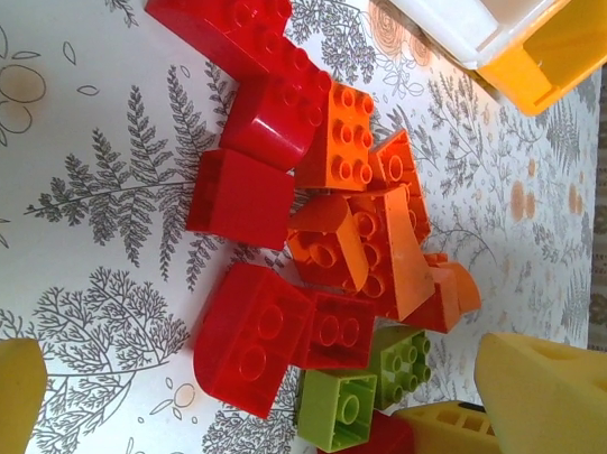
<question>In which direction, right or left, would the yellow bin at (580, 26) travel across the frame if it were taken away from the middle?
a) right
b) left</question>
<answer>a</answer>
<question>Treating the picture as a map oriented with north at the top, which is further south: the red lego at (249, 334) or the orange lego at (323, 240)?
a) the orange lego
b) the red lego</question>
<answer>b</answer>
